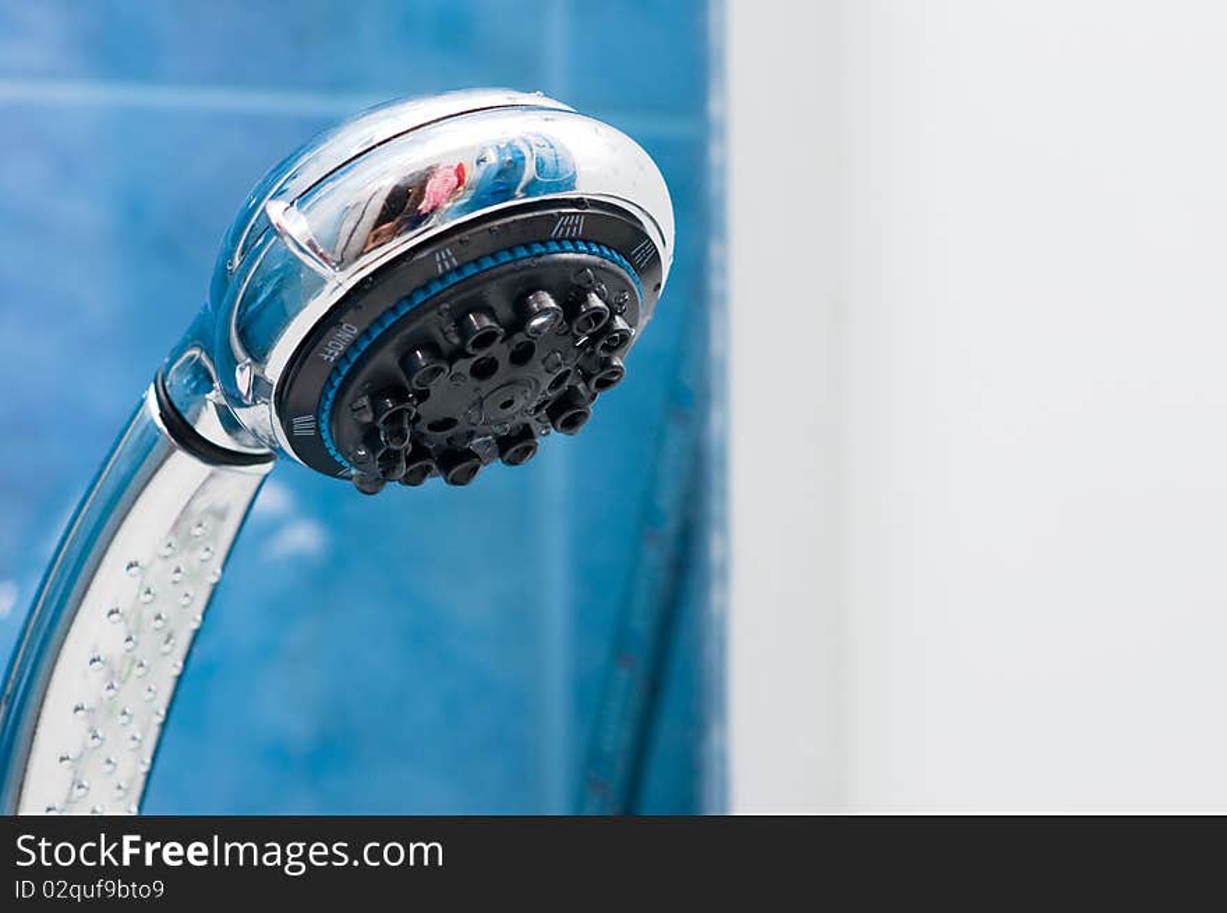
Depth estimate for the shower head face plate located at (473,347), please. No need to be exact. ~31 cm.
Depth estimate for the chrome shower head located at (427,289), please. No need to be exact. ~31 cm.
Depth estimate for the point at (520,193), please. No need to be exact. ~31 cm.
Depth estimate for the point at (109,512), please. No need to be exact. ~35 cm.
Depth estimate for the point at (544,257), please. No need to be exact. ~32 cm.
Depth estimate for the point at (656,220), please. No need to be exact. ~34 cm.
